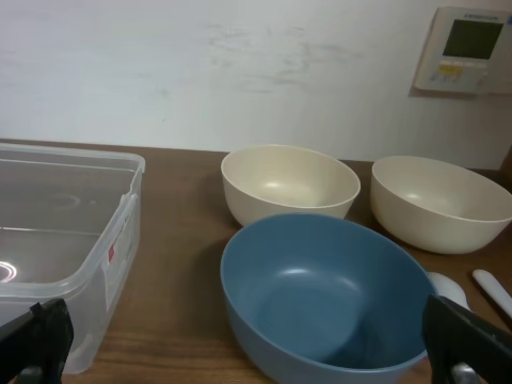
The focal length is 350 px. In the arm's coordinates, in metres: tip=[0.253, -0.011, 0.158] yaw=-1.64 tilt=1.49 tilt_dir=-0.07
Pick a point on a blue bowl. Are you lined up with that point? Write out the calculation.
Blue bowl: pixel (328, 293)
Where the gripper would land if it went straight down: below the image
Gap right in the image ≈ 0.097 m
Gap up in the image ≈ 0.173 m
Image right, in the arm's axes = (cos(yaw), sin(yaw)) = (cos(-1.64), sin(-1.64)) = (-0.069, -0.998)
Image up, in the arm's axes = (-sin(yaw), cos(yaw)) = (0.998, -0.069)
Move = gap right * image right + gap up * image up = 0.097 * (-0.069, -0.998) + 0.173 * (0.998, -0.069) = (0.166, -0.109) m
Goal = tip + move = (0.253, -0.011) + (0.166, -0.109) = (0.419, -0.120) m
Distance to move = sqrt(0.166^2 + (-0.109)^2) = 0.199 m
Lined up (within 0.02 m)? 0.199 >= 0.02, so no
